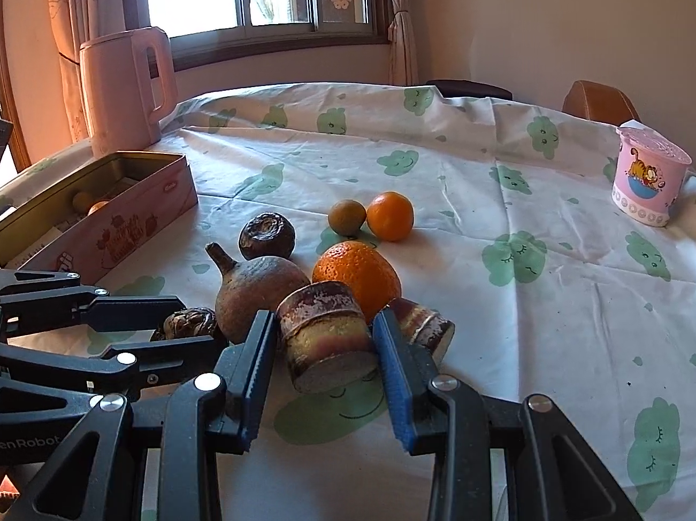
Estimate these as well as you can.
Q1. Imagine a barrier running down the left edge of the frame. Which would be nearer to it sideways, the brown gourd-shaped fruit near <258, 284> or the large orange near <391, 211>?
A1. the brown gourd-shaped fruit

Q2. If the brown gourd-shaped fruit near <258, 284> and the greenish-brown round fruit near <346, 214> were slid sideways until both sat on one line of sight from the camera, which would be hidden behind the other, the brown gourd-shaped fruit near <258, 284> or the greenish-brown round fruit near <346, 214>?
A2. the greenish-brown round fruit

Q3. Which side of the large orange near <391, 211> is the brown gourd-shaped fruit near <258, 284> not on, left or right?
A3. right

